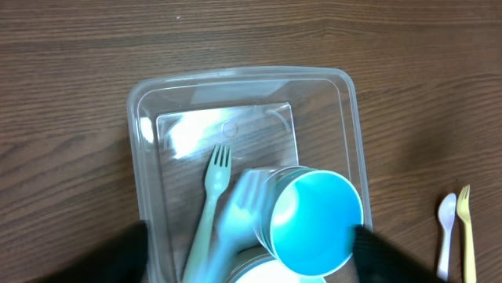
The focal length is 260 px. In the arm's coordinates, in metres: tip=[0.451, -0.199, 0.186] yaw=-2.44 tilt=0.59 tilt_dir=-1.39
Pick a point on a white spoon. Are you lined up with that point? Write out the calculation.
White spoon: at (449, 203)
Spot straight below the gripper: (194, 180)
Error right in the picture ~ 0.373 m
Error up in the picture ~ -0.042 m
Picture right, in the arm's axes = (cos(yaw), sin(yaw)) = (cos(-2.44), sin(-2.44)) = (-0.764, -0.645)
Picture up, in the arm's axes = (-sin(yaw), cos(yaw)) = (0.645, -0.764)
Move = error right * picture right + error up * picture up = 0.373 * (-0.764, -0.645) + (-0.042) * (0.645, -0.764) = (-0.312, -0.208) m
Goal = tip + move = (0.451, -0.199) + (-0.312, -0.208) = (0.139, -0.407) m
Distance to move = sqrt((-0.312)**2 + (-0.208)**2) = 0.375 m
Lined up (within 0.02 m)? 0.375 >= 0.02, so no
